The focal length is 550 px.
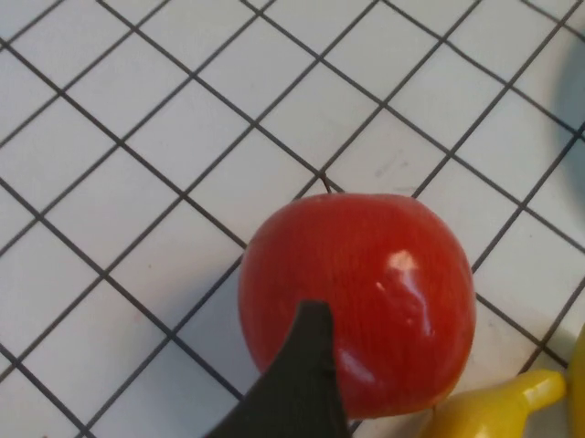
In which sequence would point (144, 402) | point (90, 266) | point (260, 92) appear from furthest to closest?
point (260, 92)
point (90, 266)
point (144, 402)

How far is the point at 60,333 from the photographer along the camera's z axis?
250 mm

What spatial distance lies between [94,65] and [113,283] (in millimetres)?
121

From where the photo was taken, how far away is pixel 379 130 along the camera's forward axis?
0.933 feet

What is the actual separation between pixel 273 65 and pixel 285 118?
0.033 m

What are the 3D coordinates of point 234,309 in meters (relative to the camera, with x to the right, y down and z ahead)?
(-0.025, 0.036, 0.255)

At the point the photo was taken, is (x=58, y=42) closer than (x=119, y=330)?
No

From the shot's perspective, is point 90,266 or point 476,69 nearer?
point 90,266

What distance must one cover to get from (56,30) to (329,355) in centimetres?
28.7

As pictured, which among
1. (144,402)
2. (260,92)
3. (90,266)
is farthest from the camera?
(260,92)

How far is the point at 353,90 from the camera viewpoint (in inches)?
11.49

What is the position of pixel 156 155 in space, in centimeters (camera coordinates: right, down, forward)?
(-6.7, -3.8, 28.0)

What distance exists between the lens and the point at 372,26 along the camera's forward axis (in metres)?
0.305

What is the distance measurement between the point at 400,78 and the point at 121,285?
0.579 feet

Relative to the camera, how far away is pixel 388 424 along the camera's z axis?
23.6cm

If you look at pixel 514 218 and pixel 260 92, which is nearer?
pixel 514 218

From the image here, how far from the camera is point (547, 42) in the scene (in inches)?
11.72

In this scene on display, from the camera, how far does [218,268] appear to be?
0.260m

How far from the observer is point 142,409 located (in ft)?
0.783

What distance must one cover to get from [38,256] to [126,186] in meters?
0.052

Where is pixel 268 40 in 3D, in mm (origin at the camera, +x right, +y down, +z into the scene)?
(-11, -104, 302)

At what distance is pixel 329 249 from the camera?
150mm

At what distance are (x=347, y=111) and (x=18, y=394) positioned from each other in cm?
20.3
